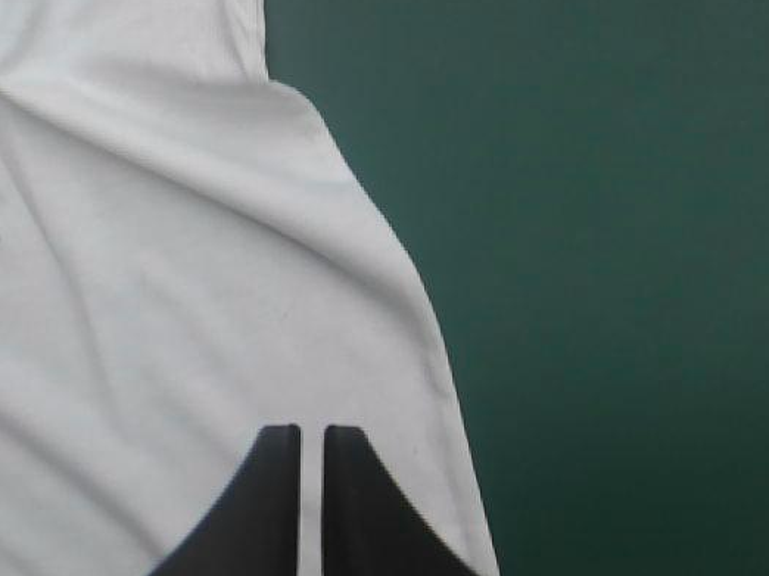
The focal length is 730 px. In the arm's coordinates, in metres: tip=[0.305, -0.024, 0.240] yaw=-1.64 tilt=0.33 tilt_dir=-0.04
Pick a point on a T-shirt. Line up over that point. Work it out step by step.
T-shirt: at (53, 292)
Going straight down, the gripper lands at: (308, 358)
Error right in the image ~ -0.098 m
Error up in the image ~ 0.023 m
Image right, in the arm's axes = (cos(yaw), sin(yaw)) = (cos(-1.64), sin(-1.64)) = (-0.069, -0.998)
Image up, in the arm's axes = (-sin(yaw), cos(yaw)) = (0.998, -0.069)
Move = error right * image right + error up * image up = -0.098 * (-0.069, -0.998) + 0.023 * (0.998, -0.069) = (0.030, 0.096) m
Target = tip + move = (0.305, -0.024) + (0.030, 0.096) = (0.335, 0.072) m
Length of the move = sqrt(0.030**2 + 0.096**2) = 0.101 m
Already lined up (within 0.02 m)? 0.101 >= 0.02, so no
